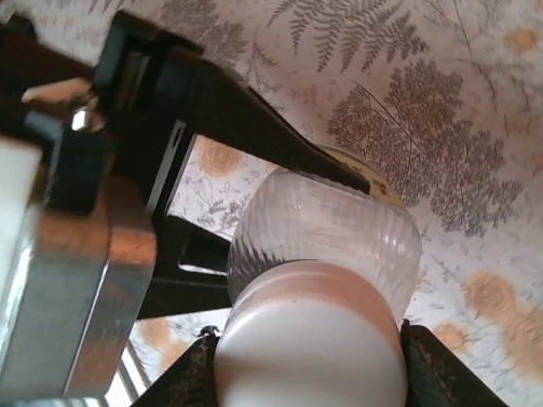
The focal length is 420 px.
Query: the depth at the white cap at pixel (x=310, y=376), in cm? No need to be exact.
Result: 8 cm.
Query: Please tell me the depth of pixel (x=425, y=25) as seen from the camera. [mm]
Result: 327 mm.
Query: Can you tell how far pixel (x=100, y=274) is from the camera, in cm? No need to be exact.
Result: 8 cm.
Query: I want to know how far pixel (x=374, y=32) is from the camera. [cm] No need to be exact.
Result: 34 cm.
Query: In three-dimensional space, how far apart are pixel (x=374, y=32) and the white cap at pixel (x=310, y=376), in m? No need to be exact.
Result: 0.32 m.
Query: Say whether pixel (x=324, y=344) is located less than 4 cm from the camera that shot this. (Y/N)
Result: N.
